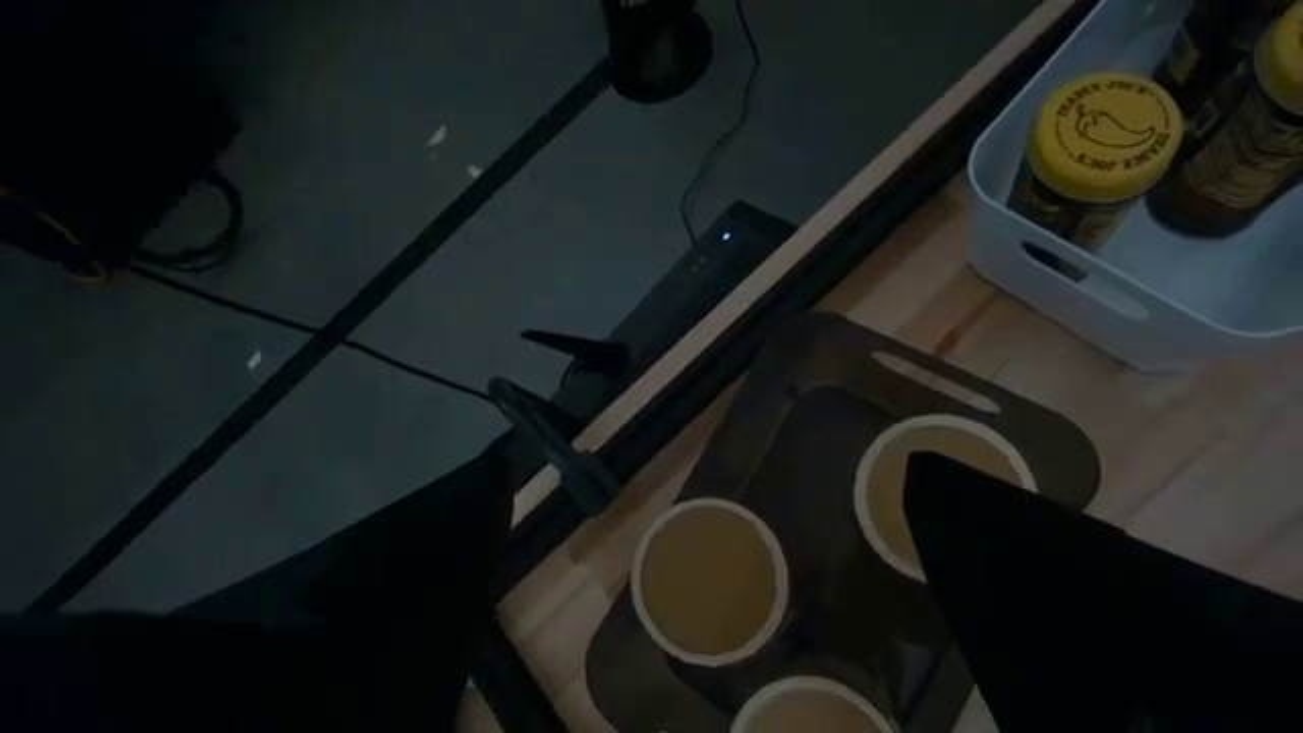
Operator: In this image, is one of the tan-lidded jars narrower than 10 centimeters?
Options: Yes | No
Robot: Yes
